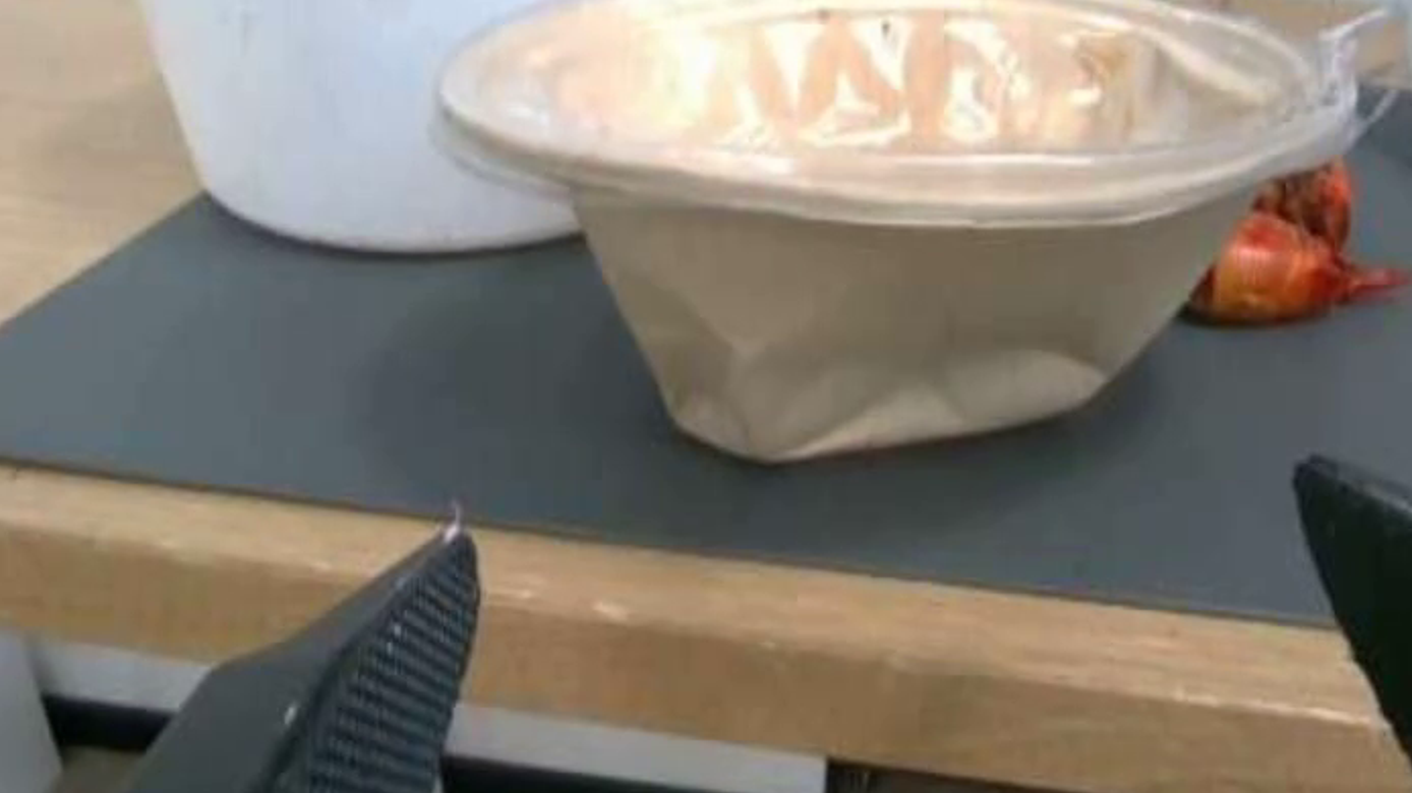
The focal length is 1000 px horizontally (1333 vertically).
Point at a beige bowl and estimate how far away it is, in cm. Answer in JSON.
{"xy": [900, 206], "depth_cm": 16.3}
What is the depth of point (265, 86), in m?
0.279
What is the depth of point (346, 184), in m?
0.291
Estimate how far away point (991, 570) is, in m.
0.206
